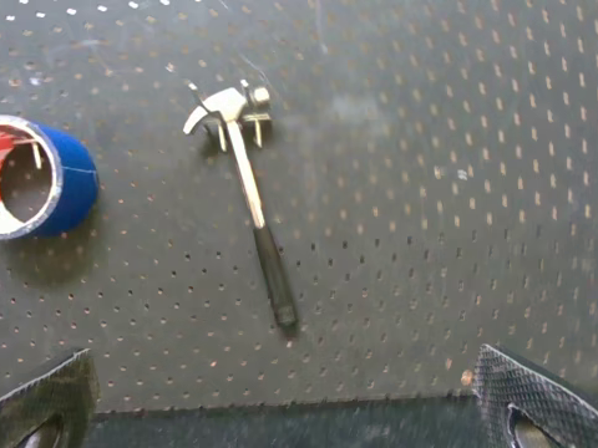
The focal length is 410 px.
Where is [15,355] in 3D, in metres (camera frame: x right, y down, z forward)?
(-0.249, 0.116, 0.347)

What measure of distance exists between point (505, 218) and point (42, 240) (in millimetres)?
384

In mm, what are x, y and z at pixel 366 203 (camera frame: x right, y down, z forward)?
(55, -17, 335)

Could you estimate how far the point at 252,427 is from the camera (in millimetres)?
325

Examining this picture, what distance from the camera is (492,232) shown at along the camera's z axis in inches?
13.23

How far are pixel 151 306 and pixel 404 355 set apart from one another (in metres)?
0.218

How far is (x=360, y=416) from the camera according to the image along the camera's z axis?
1.081 feet

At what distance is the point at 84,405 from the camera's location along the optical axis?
3.51 inches

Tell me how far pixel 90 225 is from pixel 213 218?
0.105m

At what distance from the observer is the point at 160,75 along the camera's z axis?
1.082ft

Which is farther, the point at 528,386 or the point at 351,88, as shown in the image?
the point at 351,88

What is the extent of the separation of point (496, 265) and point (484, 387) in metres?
0.269

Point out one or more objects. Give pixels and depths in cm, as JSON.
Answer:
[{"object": "hammer", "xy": [248, 187], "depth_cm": 33.0}]

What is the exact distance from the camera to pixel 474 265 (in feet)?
1.109

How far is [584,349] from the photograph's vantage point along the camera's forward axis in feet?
1.120

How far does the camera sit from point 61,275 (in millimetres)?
340

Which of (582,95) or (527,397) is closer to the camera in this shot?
(527,397)

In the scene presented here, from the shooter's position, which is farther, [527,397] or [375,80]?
[375,80]
